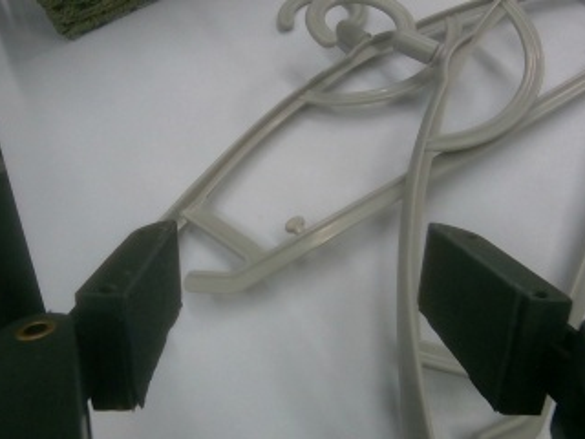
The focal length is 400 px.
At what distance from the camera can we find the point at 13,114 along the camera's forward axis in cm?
26.8

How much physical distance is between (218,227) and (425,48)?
156 mm

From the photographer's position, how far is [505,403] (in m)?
0.077

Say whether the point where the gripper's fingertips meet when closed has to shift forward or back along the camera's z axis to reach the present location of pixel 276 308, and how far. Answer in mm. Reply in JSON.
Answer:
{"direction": "forward", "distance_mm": 81}

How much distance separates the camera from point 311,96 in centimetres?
24.6

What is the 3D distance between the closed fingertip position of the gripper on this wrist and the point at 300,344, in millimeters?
88

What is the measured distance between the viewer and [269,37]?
288 mm

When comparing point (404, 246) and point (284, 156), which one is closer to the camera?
point (404, 246)

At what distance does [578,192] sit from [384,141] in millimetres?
101

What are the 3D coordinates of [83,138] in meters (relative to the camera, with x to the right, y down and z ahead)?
(-0.139, -0.054, 0.254)

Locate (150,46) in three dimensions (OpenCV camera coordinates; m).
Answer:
(-0.107, -0.130, 0.292)

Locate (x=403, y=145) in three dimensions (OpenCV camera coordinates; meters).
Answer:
(0.064, -0.043, 0.235)

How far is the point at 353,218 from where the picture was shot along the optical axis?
19.5 cm

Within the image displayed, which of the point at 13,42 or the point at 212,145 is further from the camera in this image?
the point at 13,42

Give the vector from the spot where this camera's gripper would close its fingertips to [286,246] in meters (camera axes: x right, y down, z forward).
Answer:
(-0.004, 0.006, 0.073)

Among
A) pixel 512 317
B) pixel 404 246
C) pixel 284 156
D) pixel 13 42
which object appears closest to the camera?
pixel 512 317

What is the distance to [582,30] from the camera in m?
0.271

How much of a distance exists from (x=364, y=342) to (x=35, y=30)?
0.346m

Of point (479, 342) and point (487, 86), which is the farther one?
point (487, 86)

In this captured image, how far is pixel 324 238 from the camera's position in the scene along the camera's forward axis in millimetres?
189

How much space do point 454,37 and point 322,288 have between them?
18.7 cm

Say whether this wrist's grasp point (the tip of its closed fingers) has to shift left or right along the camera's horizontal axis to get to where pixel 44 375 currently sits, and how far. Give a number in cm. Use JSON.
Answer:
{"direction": "left", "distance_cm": 3.6}

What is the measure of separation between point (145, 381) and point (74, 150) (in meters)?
0.222

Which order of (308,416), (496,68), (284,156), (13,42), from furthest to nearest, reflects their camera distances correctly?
1. (13,42)
2. (496,68)
3. (284,156)
4. (308,416)

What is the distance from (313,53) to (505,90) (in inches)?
4.87

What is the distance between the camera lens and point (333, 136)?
241mm

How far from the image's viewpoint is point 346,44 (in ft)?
0.896
